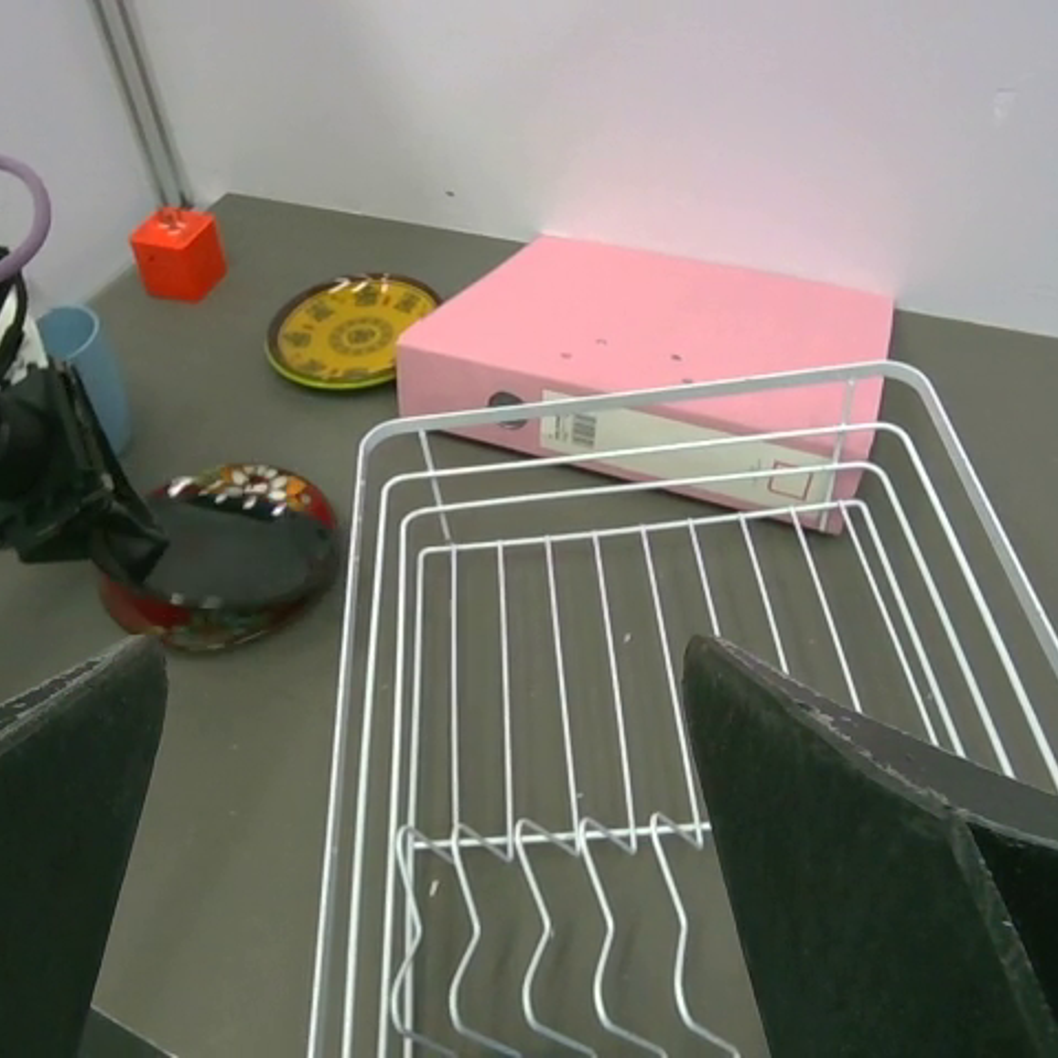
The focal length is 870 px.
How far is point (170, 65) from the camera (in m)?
0.869
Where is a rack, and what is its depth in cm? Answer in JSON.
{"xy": [525, 887], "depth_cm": 42.4}
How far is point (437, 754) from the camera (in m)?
0.477
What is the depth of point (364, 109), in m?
0.808
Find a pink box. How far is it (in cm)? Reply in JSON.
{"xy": [574, 318], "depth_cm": 64.4}
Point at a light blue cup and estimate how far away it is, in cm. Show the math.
Location: (71, 329)
Edge pixels: (61, 307), (122, 454)
Span in the image = sqrt((122 - 61)^2 + (454 - 307)^2) = 159 px
Real span ≈ 11.5 cm
Distance = focal length * real span / span in the image = 870 * 11.5 / 159 = 62.9 cm
